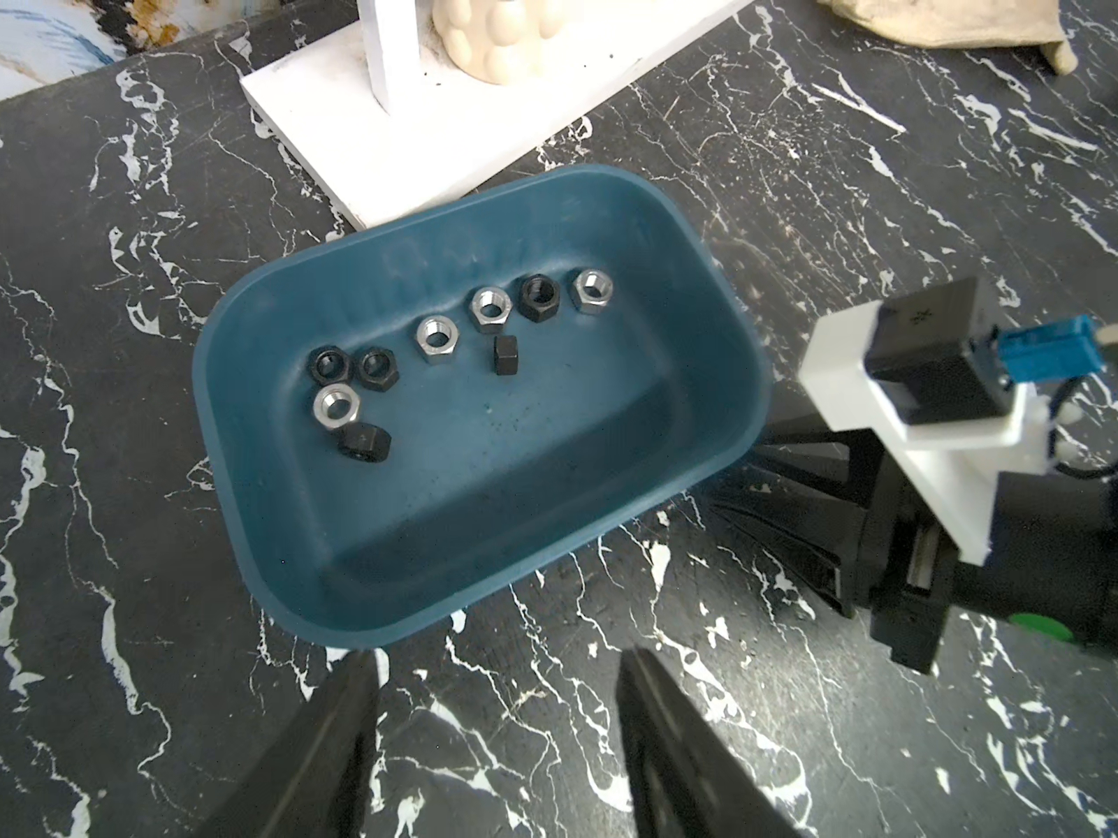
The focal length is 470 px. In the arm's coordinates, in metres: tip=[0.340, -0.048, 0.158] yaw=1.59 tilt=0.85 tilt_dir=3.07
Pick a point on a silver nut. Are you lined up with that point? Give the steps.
Silver nut: at (491, 304)
Spot straight below the gripper: (476, 631)
Error right in the image ≈ 0.007 m
Error up in the image ≈ 0.175 m
Image right, in the arm's axes = (cos(yaw), sin(yaw)) = (cos(1.59), sin(1.59)) = (-0.019, 1.000)
Image up, in the arm's axes = (-sin(yaw), cos(yaw)) = (-1.000, -0.019)
Move = error right × image right + error up × image up = 0.007 × (-0.019, 1.000) + 0.175 × (-1.000, -0.019) = (-0.175, 0.004) m
Target = tip + move = (0.340, -0.048) + (-0.175, 0.004) = (0.165, -0.044) m
Distance to move = √((-0.175)² + 0.004²) = 0.175 m
Lined up (within 0.02 m)? 0.175 ≥ 0.02, so no
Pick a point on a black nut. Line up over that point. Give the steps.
Black nut: at (365, 443)
Spot straight below the gripper: (476, 631)
Error right in the image ≈ -0.058 m
Error up in the image ≈ 0.083 m
Image right, in the arm's axes = (cos(yaw), sin(yaw)) = (cos(1.59), sin(1.59)) = (-0.019, 1.000)
Image up, in the arm's axes = (-sin(yaw), cos(yaw)) = (-1.000, -0.019)
Move = error right × image right + error up × image up = -0.058 × (-0.019, 1.000) + 0.083 × (-1.000, -0.019) = (-0.082, -0.060) m
Target = tip + move = (0.340, -0.048) + (-0.082, -0.060) = (0.258, -0.108) m
Distance to move = √((-0.082)² + (-0.060)²) = 0.102 m
Lined up before moving (within 0.02 m)? 0.102 ≥ 0.02, so no
